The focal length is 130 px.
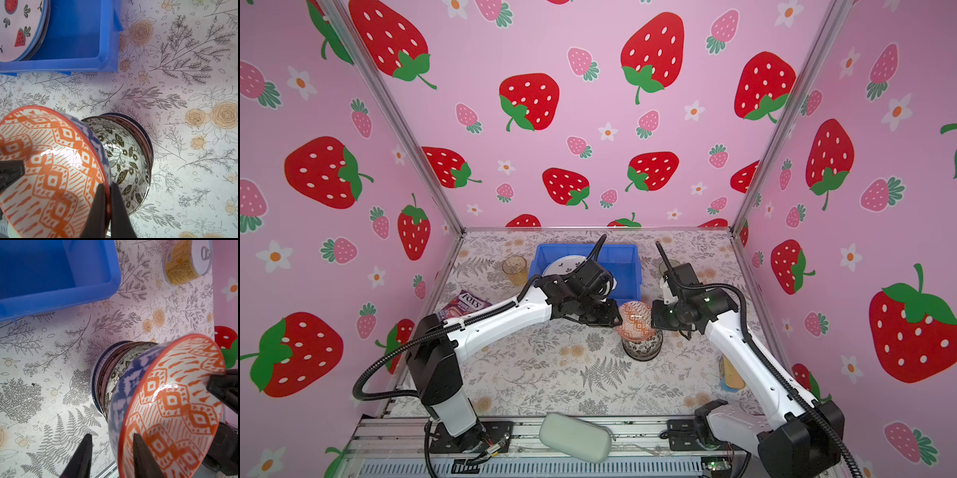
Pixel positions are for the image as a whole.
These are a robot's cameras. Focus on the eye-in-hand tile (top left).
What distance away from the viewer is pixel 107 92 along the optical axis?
258 millimetres

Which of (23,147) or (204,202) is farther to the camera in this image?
(204,202)

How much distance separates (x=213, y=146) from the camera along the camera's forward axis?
8.86 inches

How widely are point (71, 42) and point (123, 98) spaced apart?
149 millimetres

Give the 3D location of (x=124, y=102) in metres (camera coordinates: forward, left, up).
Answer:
(0.252, -0.009, 0.029)

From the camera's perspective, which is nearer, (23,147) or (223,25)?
(23,147)

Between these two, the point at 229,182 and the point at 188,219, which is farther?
the point at 188,219

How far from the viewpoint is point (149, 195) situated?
0.260m

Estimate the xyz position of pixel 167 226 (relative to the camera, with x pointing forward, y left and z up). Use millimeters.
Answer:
(259, -88, -185)

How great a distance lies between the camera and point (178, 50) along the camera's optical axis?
220mm

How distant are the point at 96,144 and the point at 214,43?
230 mm

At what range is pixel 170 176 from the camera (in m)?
0.247

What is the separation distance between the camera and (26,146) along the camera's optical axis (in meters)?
0.130

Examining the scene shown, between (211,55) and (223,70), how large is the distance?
0.026 meters

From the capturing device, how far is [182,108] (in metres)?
0.229

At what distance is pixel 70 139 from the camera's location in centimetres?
13.8

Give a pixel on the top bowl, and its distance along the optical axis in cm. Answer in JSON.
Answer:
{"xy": [52, 175], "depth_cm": 14.7}

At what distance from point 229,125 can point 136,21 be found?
0.709 feet
